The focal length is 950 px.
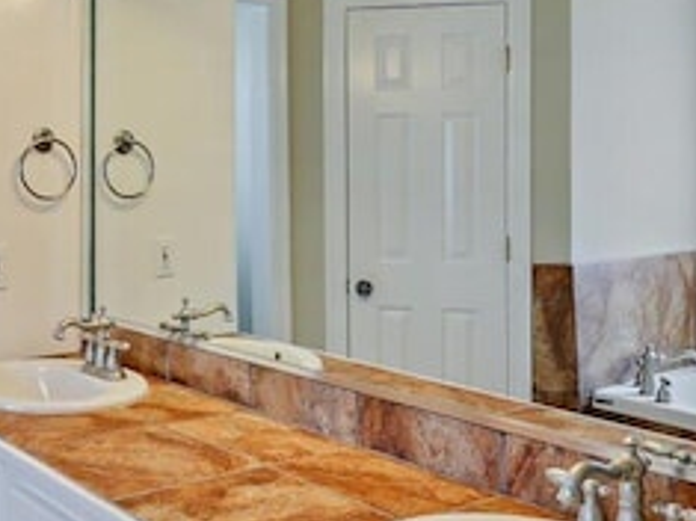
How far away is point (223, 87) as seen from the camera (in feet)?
6.66

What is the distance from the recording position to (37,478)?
1.50 meters

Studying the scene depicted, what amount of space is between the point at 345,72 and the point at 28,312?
1.05 metres

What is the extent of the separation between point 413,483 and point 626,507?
0.38m

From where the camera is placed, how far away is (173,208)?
7.20ft

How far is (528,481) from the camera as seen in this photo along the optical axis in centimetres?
146

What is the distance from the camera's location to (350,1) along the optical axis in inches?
69.4

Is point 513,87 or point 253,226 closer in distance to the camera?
point 513,87

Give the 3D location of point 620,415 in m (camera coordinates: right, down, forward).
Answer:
(0.36, 0.21, 1.43)

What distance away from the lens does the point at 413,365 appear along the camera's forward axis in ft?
5.52

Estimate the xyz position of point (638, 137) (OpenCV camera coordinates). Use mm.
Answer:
(387, -174, 1406)

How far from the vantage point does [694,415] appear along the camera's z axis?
136 cm

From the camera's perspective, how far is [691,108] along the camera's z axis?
4.43ft

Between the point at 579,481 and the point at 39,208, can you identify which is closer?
the point at 579,481

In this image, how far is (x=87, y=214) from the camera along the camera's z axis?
7.69 feet

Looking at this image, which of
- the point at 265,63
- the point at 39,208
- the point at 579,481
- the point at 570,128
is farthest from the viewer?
the point at 39,208

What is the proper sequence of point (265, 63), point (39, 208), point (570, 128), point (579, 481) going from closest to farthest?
point (579, 481) < point (570, 128) < point (265, 63) < point (39, 208)

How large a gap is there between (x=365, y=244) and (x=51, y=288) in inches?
37.3

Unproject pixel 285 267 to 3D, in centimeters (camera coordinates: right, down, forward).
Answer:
(-13, 1, 191)

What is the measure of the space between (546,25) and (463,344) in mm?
519

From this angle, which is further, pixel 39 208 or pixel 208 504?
pixel 39 208

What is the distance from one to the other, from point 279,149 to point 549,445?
78 centimetres

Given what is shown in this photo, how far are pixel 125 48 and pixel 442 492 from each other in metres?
1.33
